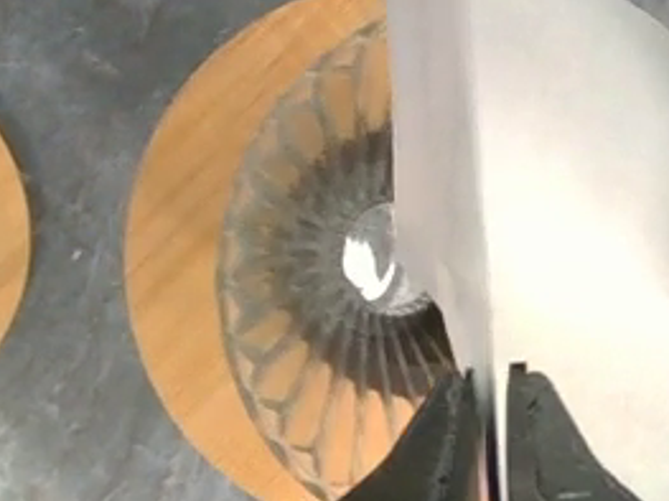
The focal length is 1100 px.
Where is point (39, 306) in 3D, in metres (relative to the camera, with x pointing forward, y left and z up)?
(0.363, 0.091, -0.018)

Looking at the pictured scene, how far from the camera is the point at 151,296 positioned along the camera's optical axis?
22.5cm

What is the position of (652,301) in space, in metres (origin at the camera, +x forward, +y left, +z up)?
(0.168, -0.050, -0.008)

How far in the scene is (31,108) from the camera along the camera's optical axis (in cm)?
36.0

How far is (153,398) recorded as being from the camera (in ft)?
1.222

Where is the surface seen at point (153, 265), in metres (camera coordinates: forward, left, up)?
(0.225, 0.035, -0.003)

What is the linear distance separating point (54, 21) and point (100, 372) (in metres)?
0.112

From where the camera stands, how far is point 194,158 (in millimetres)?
226

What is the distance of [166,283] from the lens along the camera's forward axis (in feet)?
0.740

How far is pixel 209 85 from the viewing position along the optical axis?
8.91 inches

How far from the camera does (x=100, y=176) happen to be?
0.366 meters

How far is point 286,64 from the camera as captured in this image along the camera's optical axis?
22.9 centimetres

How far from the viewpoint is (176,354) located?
8.91 inches
